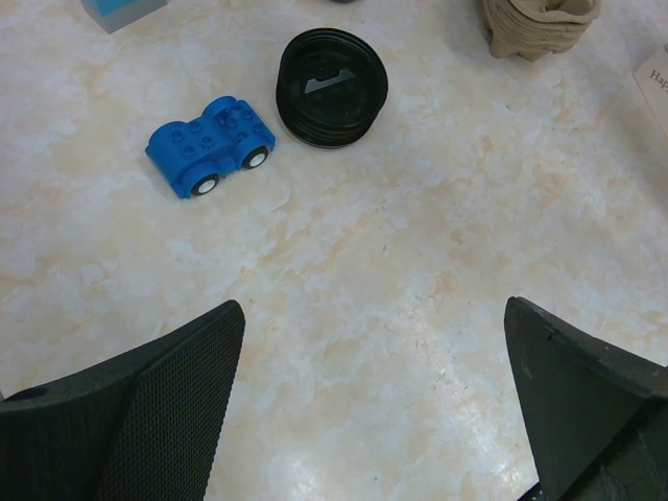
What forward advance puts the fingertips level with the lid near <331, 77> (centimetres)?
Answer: 28.4
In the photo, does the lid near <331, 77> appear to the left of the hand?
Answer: yes
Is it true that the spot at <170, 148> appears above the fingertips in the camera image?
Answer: yes
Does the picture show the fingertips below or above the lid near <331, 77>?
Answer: below
